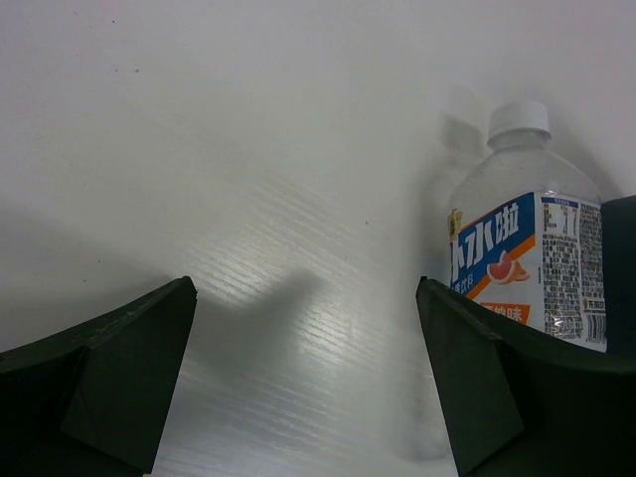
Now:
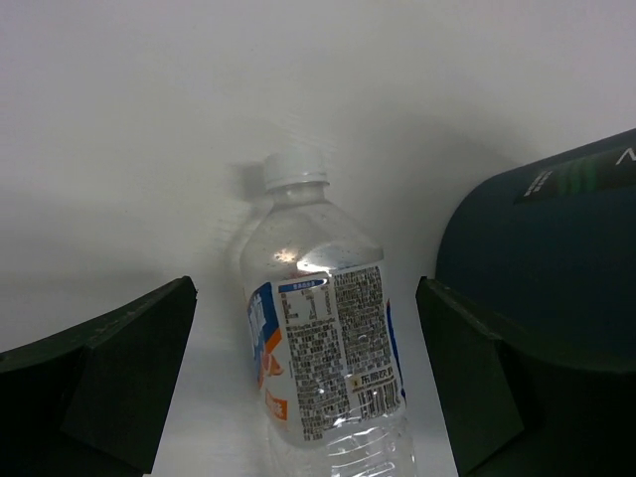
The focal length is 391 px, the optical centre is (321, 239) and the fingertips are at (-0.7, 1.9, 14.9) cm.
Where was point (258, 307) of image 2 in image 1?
[509, 217]
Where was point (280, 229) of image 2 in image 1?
[520, 160]
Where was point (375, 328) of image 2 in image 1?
[599, 261]
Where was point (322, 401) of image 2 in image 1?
[564, 311]
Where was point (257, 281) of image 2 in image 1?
[507, 196]
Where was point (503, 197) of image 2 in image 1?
out of view
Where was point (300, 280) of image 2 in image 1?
[560, 196]
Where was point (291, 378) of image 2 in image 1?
[539, 283]
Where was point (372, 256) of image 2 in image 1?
[597, 200]
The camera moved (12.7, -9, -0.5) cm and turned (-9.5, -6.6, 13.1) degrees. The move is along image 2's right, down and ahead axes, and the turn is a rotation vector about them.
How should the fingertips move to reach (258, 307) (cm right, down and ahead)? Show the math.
Same point in image 1: (509, 217)
Lens distortion: small
With the camera's turn undone = (509, 217) rotated by (9.5, 6.6, -13.1) degrees = (556, 95)
Shift in x = 556 - 258 = 298 px
Pixels from centre = 556 - 321 = 235 px
Depth = (focal length · move right - pixels from centre · move ahead) / shift = (391 · 12.7 - 235 · (-0.5)) / 298 = (4965.7 - (-117.5)) / 298 = 5083.2 / 298 = 17.1 cm
Right of the camera = (x - centre x) · depth / focal length = (258 - 321) · 17.1 / 391 = -2.8 cm
Down from the camera = (y - centre y) · depth / focal length = (307 - 239) · 17.1 / 391 = 3.0 cm
From the fingertips = (right, down, depth) - fingertips = (-2.8, 3.0, 17.1) - (-0.7, 1.9, 14.9) = (-2.1, 1.1, 2.2) cm
Between the fingers? no
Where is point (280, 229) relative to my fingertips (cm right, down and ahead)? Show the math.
Same point in image 1: (520, 160)
Lens distortion: small
With the camera's turn undone = (520, 160) rotated by (9.5, 6.6, -13.1) degrees = (560, 26)
Shift in x = 560 - 280 = 280 px
Pixels from centre = 560 - 321 = 239 px
Depth = (focal length · move right - pixels from centre · move ahead) / shift = (391 · 12.7 - 239 · (-0.5)) / 280 = (4965.7 - (-119.5)) / 280 = 5085.2 / 280 = 18.2 cm
Right of the camera = (x - centre x) · depth / focal length = (280 - 321) · 18.2 / 391 = -1.9 cm
Down from the camera = (y - centre y) · depth / focal length = (229 - 239) · 18.2 / 391 = -0.5 cm
From the fingertips = (right, down, depth) - fingertips = (-1.9, -0.5, 18.2) - (-0.7, 1.9, 14.9) = (-1.2, -2.4, 3.3) cm
Between the fingers? no
